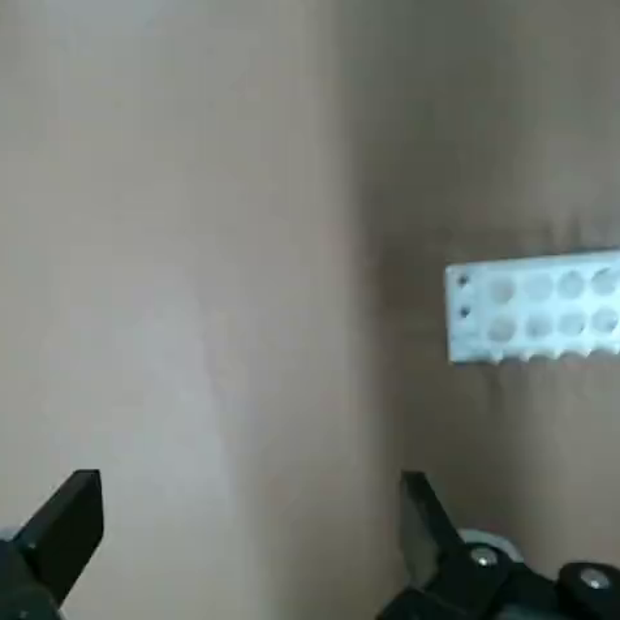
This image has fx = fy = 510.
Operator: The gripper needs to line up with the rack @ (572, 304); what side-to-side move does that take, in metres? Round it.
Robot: My estimate is 0.25 metres to the right.
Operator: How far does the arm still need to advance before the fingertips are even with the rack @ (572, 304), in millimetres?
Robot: Roughly 286 millimetres ahead of the tips.
